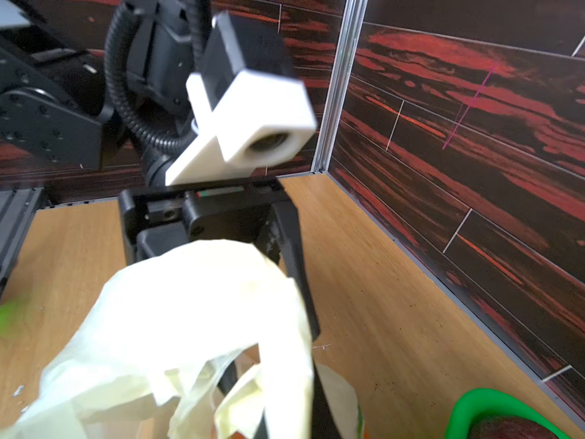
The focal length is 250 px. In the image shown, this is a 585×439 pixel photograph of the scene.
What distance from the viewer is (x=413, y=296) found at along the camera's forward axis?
47.2cm

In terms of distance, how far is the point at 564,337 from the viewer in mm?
364

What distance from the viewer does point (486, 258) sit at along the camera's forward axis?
0.439 meters

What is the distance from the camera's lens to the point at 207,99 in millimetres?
104

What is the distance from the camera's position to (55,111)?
0.151m

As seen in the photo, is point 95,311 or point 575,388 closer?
point 95,311

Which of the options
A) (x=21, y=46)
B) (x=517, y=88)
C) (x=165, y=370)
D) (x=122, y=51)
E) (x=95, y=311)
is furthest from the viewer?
(x=517, y=88)

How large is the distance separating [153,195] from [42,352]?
14.08 inches

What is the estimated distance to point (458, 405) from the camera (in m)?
0.253

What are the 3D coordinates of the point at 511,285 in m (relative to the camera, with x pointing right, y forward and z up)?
(0.368, 0.413, -0.104)

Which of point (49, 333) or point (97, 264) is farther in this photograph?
point (97, 264)

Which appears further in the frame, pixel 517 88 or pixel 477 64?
pixel 477 64

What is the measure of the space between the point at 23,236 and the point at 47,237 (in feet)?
0.125

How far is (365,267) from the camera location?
0.511 meters

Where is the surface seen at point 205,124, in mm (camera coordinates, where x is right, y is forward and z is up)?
(-38, 106, 39)

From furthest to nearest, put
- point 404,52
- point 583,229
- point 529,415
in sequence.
point 404,52 > point 583,229 > point 529,415

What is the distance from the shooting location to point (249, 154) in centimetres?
10.3

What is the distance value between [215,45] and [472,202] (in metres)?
0.500

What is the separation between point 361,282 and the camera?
47.9 cm

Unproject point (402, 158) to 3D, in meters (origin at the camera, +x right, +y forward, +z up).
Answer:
(0.252, 0.563, 0.131)

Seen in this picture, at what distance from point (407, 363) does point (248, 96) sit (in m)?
0.425

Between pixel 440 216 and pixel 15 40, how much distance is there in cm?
60.2

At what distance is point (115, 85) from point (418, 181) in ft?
1.796
